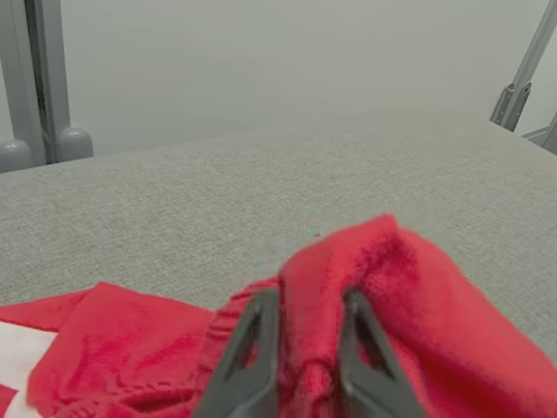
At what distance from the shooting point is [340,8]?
32.05 inches

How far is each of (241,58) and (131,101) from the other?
0.555 ft

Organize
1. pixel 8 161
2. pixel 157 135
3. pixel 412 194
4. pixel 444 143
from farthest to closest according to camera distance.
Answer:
pixel 157 135 > pixel 8 161 > pixel 444 143 > pixel 412 194

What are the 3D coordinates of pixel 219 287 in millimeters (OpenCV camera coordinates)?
(-30, 41, 259)

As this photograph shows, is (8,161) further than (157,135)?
No

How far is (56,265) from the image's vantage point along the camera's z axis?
0.847ft

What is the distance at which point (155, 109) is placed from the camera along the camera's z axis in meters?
0.73

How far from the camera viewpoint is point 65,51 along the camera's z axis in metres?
0.63

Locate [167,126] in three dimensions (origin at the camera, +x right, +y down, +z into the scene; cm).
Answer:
(-15.6, -11.5, 75.6)

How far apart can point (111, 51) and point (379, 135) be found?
35.4 cm

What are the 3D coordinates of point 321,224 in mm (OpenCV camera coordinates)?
(29, 11, 340)

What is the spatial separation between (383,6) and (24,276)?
746 millimetres

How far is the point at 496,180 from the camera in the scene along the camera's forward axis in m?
0.46

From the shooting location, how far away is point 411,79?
0.98 meters

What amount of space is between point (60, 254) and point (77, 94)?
444 millimetres

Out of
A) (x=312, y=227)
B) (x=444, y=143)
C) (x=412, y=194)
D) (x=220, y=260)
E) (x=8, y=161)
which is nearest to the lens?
(x=220, y=260)

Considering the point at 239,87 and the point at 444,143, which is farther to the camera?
the point at 239,87

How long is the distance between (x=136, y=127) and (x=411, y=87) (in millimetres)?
538

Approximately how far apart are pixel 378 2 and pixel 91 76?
45.0cm

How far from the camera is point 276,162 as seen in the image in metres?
0.41

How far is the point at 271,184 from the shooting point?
1.231 feet

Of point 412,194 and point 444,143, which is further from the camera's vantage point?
point 444,143

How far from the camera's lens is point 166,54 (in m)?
0.70
